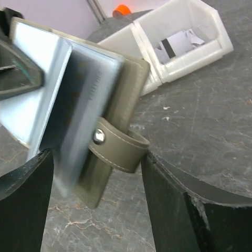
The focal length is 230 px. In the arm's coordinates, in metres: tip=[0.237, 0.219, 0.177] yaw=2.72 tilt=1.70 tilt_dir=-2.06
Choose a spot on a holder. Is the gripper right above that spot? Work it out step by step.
Holder: pixel (125, 100)
Spot straight below the gripper: (97, 152)
Offset right in the picture ≈ 0.033 m
Offset up in the picture ≈ 0.005 m
Picture right, in the arm's axes = (cos(yaw), sin(yaw)) = (cos(2.72), sin(2.72)) = (-0.912, 0.409)
Picture up, in the arm's axes = (-sin(yaw), cos(yaw)) = (-0.409, -0.912)
Move = offset right * picture right + offset up * picture up = 0.033 * (-0.912, 0.409) + 0.005 * (-0.409, -0.912) = (-0.032, 0.009) m
New position = tip + move = (0.237, 0.219) + (-0.032, 0.009) = (0.205, 0.228) m
Distance to move = sqrt((-0.032)^2 + 0.009^2) = 0.033 m
Lined up (within 0.02 m)? 0.033 >= 0.02, so no
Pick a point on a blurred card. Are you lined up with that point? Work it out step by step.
Blurred card: pixel (80, 110)
Spot straight below the gripper: (97, 152)
Offset right in the picture ≈ 0.003 m
Offset up in the picture ≈ 0.012 m
Picture right, in the arm's axes = (cos(yaw), sin(yaw)) = (cos(2.72), sin(2.72)) = (-0.912, 0.409)
Picture up, in the arm's axes = (-sin(yaw), cos(yaw)) = (-0.409, -0.912)
Move = offset right * picture right + offset up * picture up = 0.003 * (-0.912, 0.409) + 0.012 * (-0.409, -0.912) = (-0.008, -0.010) m
New position = tip + move = (0.237, 0.219) + (-0.008, -0.010) = (0.229, 0.209) m
Distance to move = sqrt((-0.008)^2 + (-0.010)^2) = 0.013 m
Lined up (within 0.02 m)? 0.013 < 0.02, so yes
